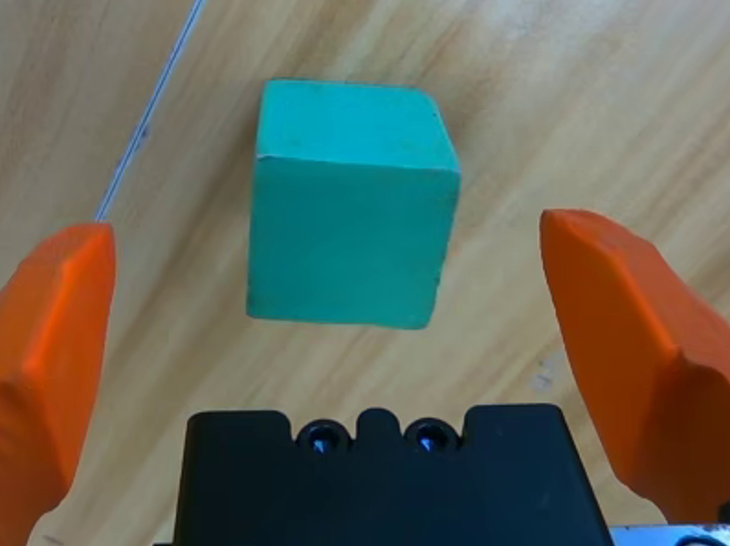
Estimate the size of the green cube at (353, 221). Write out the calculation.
Physical size ≈ 5.5 cm
Edges: (347, 324), (363, 84)
Size in pixels = √((363 - 347)² + (324 - 84)²) = 241 px
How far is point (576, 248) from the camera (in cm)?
12.0
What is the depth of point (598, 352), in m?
0.114
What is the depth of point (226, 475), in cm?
7.3
